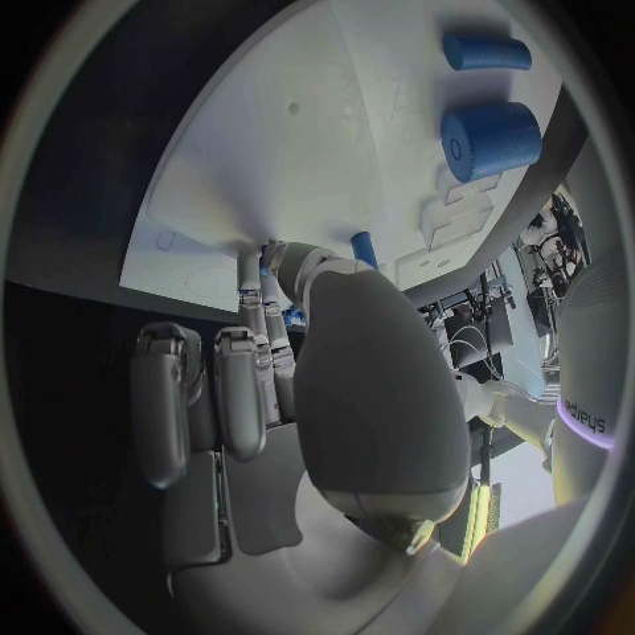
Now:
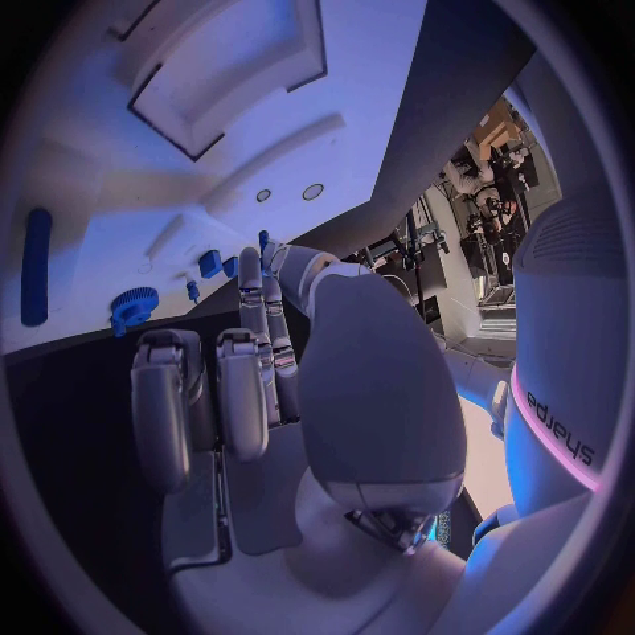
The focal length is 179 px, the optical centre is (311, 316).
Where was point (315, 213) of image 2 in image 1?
[434, 273]
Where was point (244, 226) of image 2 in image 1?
[401, 276]
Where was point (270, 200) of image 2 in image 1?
[423, 265]
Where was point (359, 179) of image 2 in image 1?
[463, 255]
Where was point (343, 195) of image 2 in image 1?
[452, 263]
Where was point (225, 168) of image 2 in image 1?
[418, 247]
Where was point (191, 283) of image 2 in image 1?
hidden
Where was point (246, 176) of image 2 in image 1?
[424, 252]
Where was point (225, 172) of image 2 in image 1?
[416, 248]
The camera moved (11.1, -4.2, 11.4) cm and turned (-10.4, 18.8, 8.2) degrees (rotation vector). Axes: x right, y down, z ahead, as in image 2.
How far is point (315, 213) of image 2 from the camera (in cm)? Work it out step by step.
In image 1: (434, 273)
Lens distortion: too large to triangulate
Estimated depth ≈ 21.9 cm
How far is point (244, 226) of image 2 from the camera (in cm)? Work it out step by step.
In image 1: (401, 276)
Lens distortion: too large to triangulate
Estimated depth ≈ 16.6 cm
